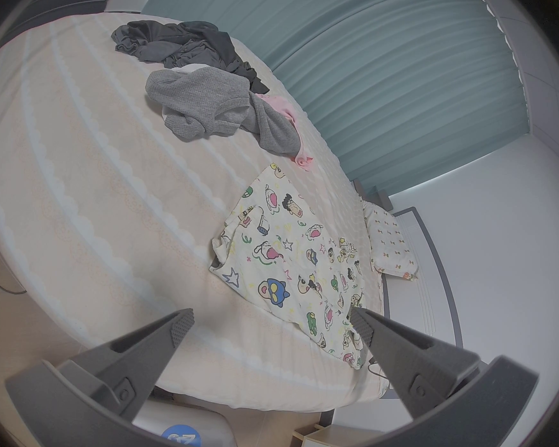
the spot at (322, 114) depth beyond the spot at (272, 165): 0.883 m
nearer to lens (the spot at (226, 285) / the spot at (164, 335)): the spot at (164, 335)
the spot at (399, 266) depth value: 0.947 m
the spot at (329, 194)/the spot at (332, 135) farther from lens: the spot at (332, 135)
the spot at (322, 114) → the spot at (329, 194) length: 0.993 m
